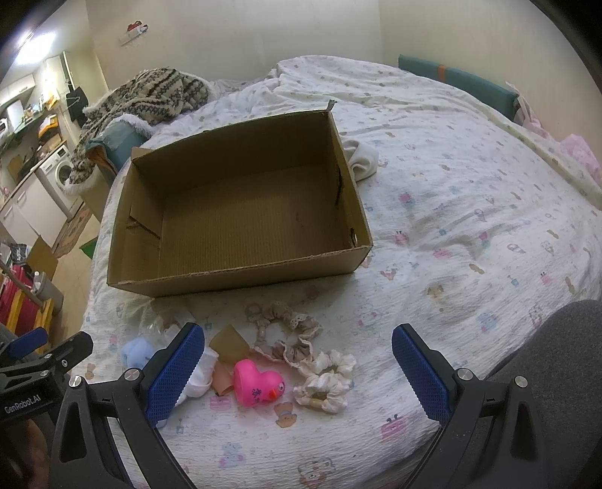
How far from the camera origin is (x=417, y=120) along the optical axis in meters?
0.54

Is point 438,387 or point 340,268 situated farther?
point 340,268

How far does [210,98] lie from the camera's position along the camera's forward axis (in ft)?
2.74

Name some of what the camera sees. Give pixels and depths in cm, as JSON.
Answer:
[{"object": "brown card scrap", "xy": [229, 342], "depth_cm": 22.6}, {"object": "pink rubber duck", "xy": [255, 384], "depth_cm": 17.1}, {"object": "cream scrunchie", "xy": [328, 379], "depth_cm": 17.2}, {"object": "empty cardboard box", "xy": [241, 230], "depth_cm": 30.8}, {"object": "white cloth", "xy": [362, 158], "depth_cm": 32.9}, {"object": "quilted bedspread", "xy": [470, 211], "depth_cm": 28.8}]

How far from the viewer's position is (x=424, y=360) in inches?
2.95

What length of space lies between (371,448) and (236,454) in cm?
11.4

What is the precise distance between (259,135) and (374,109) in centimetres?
61.3

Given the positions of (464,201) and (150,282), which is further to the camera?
(464,201)

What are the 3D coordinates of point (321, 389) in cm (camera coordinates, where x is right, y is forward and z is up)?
(1.7, 16.5, -10.3)

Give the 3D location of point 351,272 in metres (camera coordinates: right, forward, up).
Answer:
(0.062, 0.267, -0.013)

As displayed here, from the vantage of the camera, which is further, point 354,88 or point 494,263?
point 354,88

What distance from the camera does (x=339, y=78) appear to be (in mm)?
917

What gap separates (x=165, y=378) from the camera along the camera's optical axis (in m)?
0.07

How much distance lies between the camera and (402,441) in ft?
0.43

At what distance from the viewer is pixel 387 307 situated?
0.727 feet

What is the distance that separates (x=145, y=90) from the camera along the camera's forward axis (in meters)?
0.57

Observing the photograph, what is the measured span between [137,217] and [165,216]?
6.8 centimetres

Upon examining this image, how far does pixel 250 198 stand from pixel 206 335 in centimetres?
19.7
